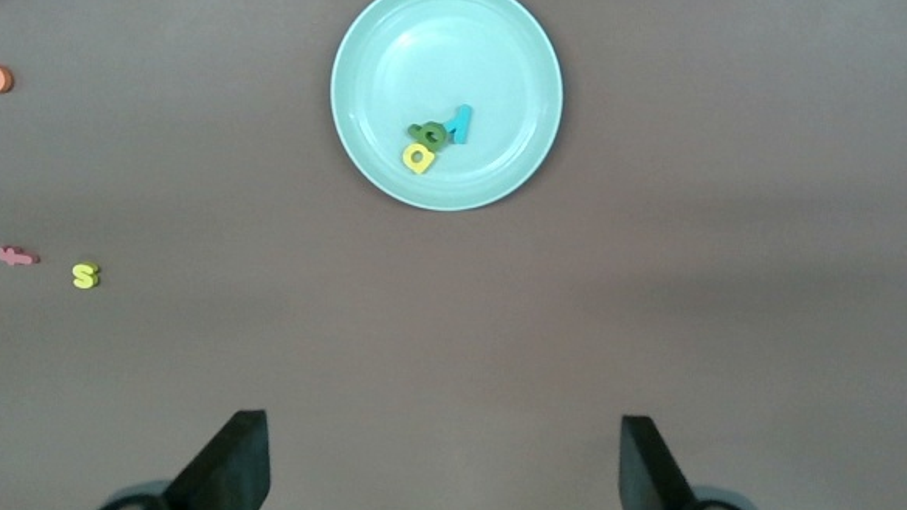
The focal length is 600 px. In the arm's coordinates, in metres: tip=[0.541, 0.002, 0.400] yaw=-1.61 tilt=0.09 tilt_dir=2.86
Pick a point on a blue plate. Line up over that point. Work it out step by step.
Blue plate: pixel (439, 45)
Spot straight below the gripper: (482, 189)
Error right in the picture ≈ -0.035 m
Error up in the picture ≈ 0.127 m
Picture right, in the arm's axes = (cos(yaw), sin(yaw)) = (cos(-1.61), sin(-1.61)) = (-0.039, -0.999)
Picture up, in the arm's axes = (-sin(yaw), cos(yaw)) = (0.999, -0.039)
Move = error right · picture right + error up · picture up = -0.035 · (-0.039, -0.999) + 0.127 · (0.999, -0.039) = (0.128, 0.030) m
Target = tip + move = (0.541, 0.002) + (0.128, 0.030) = (0.669, 0.032) m
Length of the move = √(0.128² + 0.030²) = 0.131 m
Lined up before moving (within 0.02 m)? 0.131 ≥ 0.02, so no
